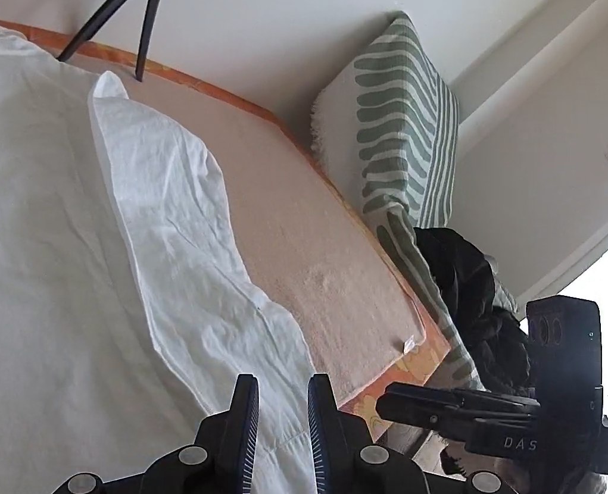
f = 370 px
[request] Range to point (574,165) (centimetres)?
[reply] 116.3cm
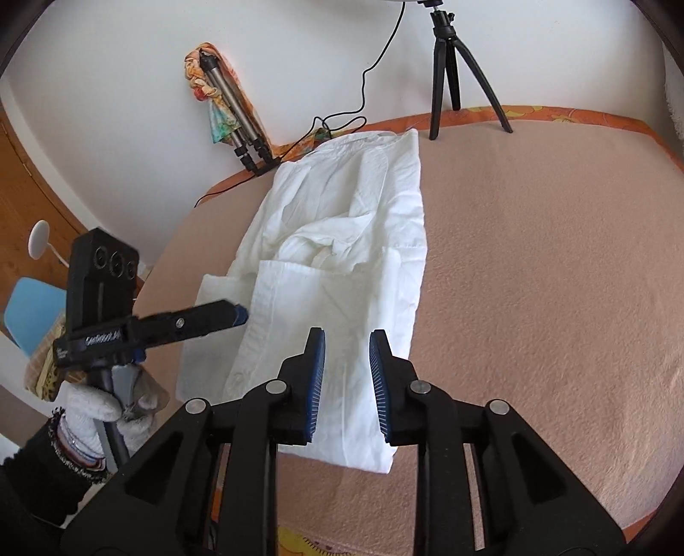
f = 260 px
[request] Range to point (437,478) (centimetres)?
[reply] 4.1cm
